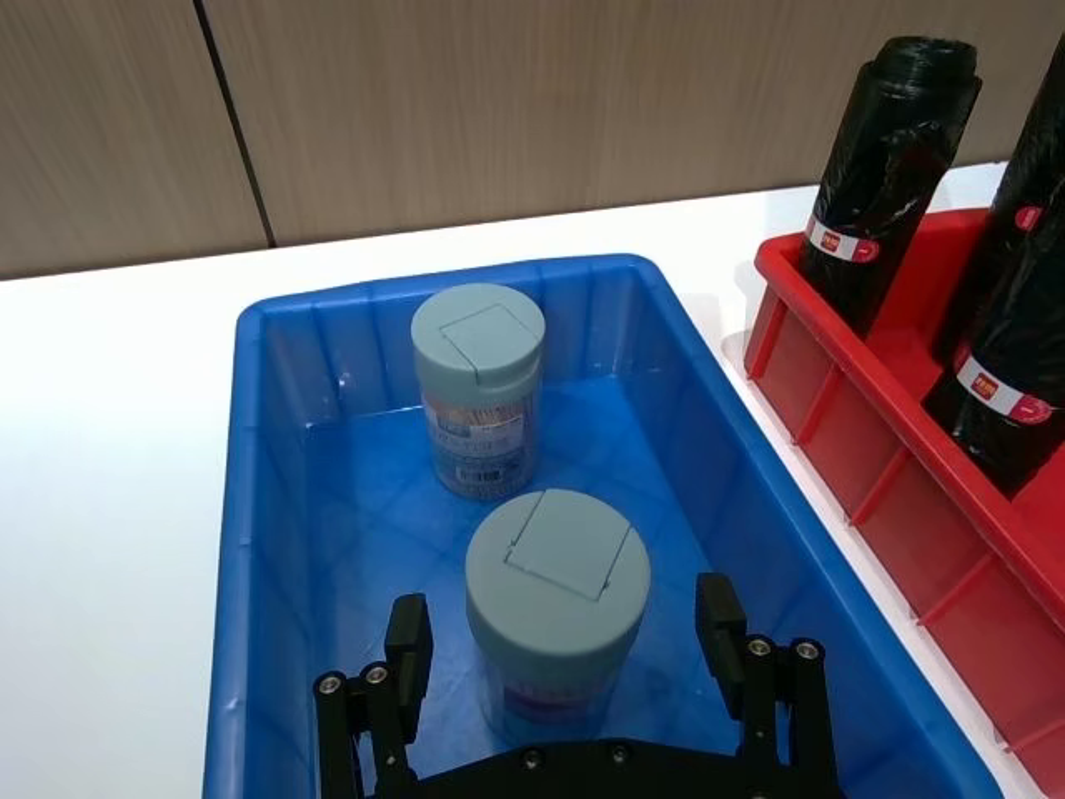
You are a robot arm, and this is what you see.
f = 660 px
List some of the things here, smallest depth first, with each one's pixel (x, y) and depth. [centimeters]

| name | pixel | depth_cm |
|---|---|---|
| black garbage bag roll | [1002, 400] | 20.8 |
| red plastic bin | [979, 568] | 21.5 |
| black garbage bag roll | [901, 129] | 22.9 |
| blue plastic bin | [335, 506] | 27.0 |
| black garbage bag roll | [1035, 168] | 27.8 |

